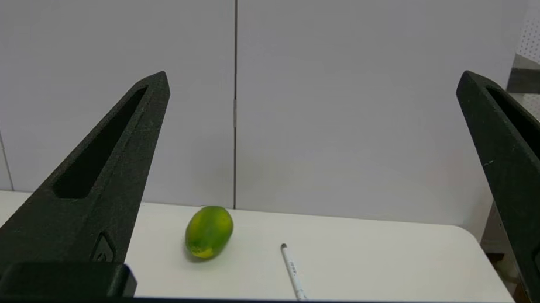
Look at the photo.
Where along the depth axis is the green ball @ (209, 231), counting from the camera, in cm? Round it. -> about 53 cm
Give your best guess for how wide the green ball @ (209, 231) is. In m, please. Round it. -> about 0.06 m
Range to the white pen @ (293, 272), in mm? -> about 534 mm
